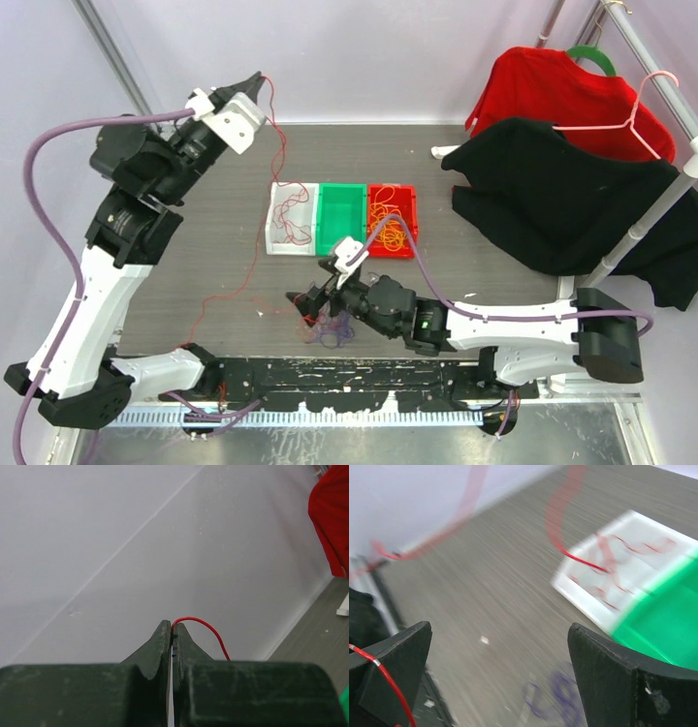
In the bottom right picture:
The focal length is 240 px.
- How much lateral travel brings the tool tip in line with the green bin at 688,607? Use a full sentence.
- The lateral shift required before the jaws line up with the green bin at 688,607 is 11.5in to the right.
- The green bin at 688,607 — how far ahead of the fingertips along the approach axis? Use a full sentence.
- The green bin at 688,607 lies ahead of the gripper tips, along the gripper axis, by 5.5in.
- If I wanted my jaws lined up with the white bin at 585,603, how far would I slide sideways? Use a full sentence.
- The side-to-side move that centers the gripper on the white bin at 585,603 is 5.1in to the right.
- Would the hand remain short of the white bin at 585,603 following a 10in forward move along its axis? Return a boolean.
- False
